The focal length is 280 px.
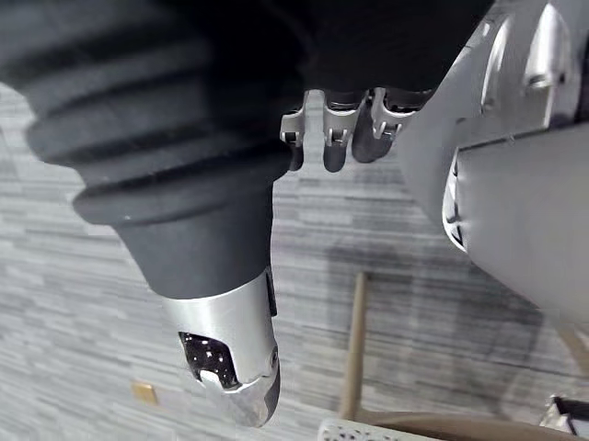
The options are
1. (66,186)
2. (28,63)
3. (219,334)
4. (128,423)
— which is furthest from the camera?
(128,423)

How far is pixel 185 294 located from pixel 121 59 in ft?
0.155

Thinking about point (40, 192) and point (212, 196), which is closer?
point (212, 196)

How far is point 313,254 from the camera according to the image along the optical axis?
71.0 centimetres

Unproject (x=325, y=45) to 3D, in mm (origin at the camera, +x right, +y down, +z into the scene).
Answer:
(8, -42, 63)

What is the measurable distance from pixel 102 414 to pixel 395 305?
4.415ft

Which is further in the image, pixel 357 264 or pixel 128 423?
pixel 128 423

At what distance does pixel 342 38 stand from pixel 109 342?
1.282 m

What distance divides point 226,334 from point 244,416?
38mm

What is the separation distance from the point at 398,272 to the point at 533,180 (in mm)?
534

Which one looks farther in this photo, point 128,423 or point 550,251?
point 128,423

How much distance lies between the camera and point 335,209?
0.658 m

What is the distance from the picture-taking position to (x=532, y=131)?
16.2cm

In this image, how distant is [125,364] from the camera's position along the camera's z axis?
41.86 inches

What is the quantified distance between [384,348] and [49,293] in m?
1.199

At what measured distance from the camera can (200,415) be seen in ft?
3.391

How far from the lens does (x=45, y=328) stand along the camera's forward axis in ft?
3.736

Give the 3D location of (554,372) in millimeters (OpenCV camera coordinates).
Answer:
(597, 315, 626)

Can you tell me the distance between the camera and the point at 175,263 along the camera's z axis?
0.062m

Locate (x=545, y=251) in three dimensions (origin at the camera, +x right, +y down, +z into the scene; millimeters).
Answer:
(142, 10, 156)

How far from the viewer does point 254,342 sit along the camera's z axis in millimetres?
75

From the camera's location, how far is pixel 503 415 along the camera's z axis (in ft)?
2.278

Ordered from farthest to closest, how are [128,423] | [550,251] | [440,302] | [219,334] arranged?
[128,423] → [440,302] → [550,251] → [219,334]
